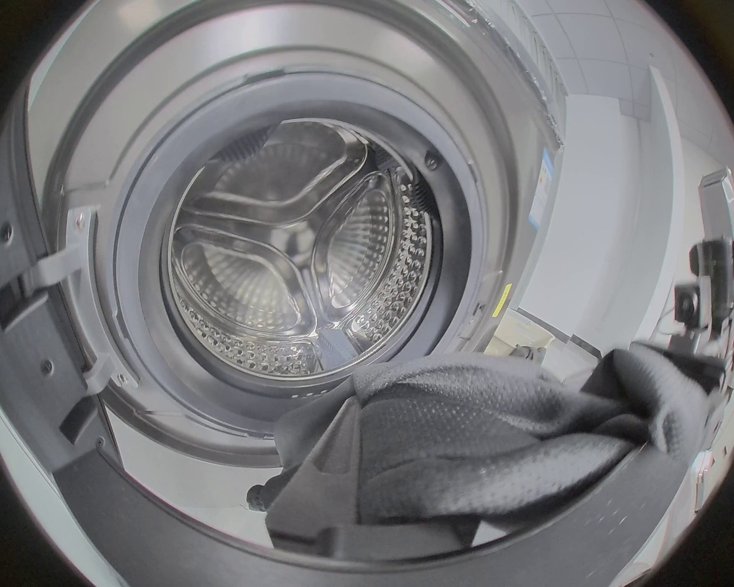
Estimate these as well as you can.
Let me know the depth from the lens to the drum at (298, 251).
38.4 centimeters.
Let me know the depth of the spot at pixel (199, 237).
29.9 centimeters.
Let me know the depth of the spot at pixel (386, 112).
9.6 centimeters.
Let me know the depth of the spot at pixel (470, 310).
23.5 centimeters.
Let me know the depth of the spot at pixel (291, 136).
29.6 centimeters.
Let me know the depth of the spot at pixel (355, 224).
43.9 centimeters.
